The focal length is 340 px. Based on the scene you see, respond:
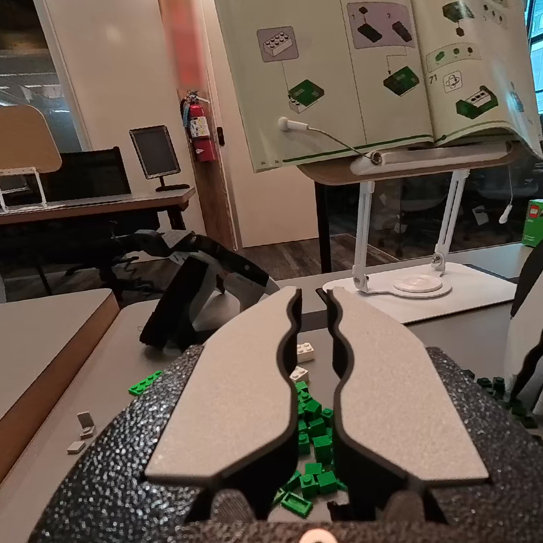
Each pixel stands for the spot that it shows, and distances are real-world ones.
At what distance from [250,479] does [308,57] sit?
0.347 metres

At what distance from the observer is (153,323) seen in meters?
0.349

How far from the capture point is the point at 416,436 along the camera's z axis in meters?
0.063

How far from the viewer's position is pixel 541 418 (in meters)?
0.196

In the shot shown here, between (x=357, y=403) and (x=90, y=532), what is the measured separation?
54mm

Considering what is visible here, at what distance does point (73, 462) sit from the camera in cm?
23.1

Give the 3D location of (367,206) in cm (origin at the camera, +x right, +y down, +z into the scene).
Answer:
(11.1, -7.0, 38.7)

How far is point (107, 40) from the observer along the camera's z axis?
3364 millimetres

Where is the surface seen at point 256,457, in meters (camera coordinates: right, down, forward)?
(-0.003, 0.037, 0.063)

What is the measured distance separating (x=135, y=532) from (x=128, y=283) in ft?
8.579

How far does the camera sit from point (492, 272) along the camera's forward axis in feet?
1.526

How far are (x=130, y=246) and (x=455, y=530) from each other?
1.623 m

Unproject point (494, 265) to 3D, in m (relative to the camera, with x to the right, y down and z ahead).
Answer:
(0.344, -0.006, 0.487)

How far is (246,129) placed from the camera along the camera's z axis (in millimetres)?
323

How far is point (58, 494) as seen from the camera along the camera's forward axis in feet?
0.203

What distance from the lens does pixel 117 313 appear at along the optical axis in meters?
0.492
